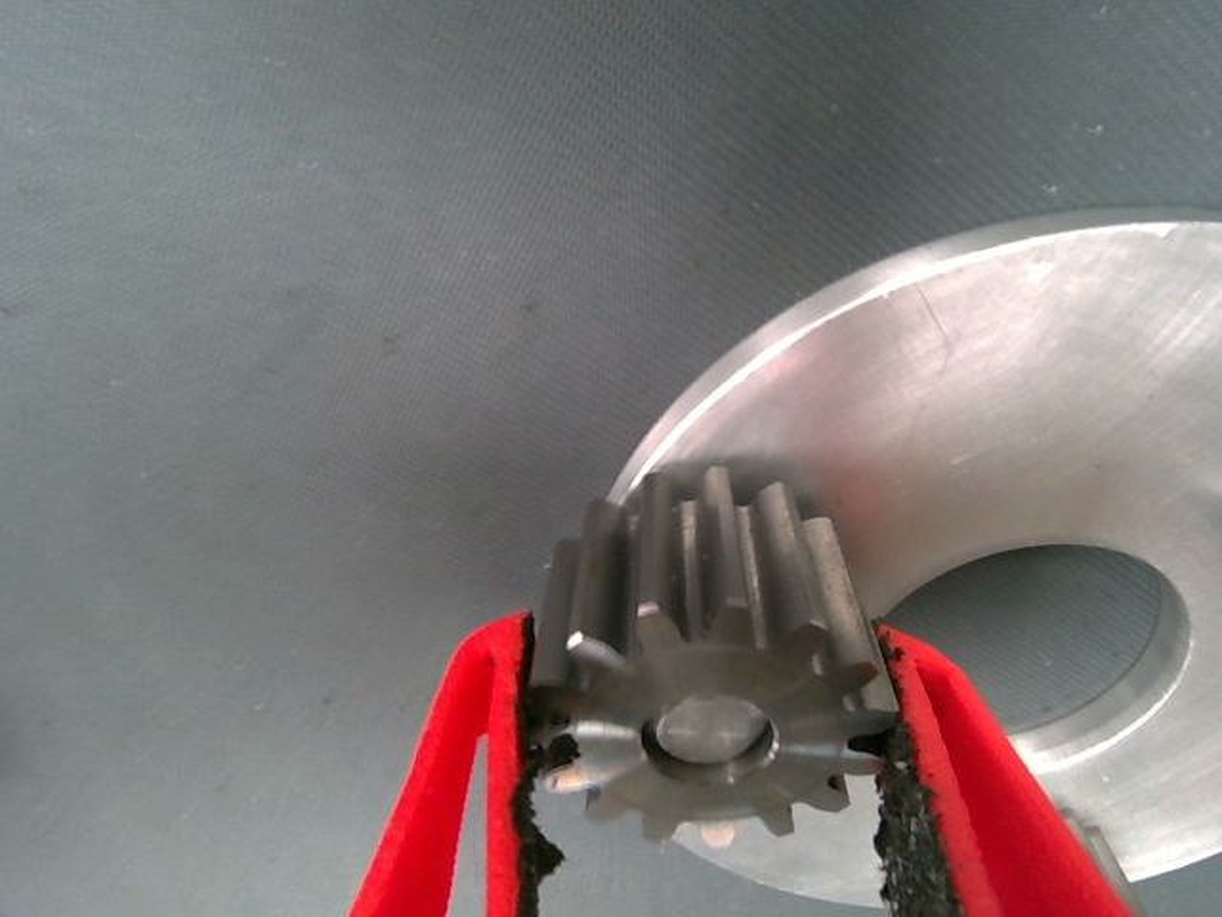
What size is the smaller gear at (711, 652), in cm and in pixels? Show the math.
Physical span ≈ 4.4 cm
Edge pixels: (706, 465), (717, 822)
Span in the image = sqrt((717 - 706)^2 + (822 - 465)^2) = 357 px
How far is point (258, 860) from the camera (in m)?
0.164
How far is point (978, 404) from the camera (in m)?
0.095
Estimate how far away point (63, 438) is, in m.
0.107
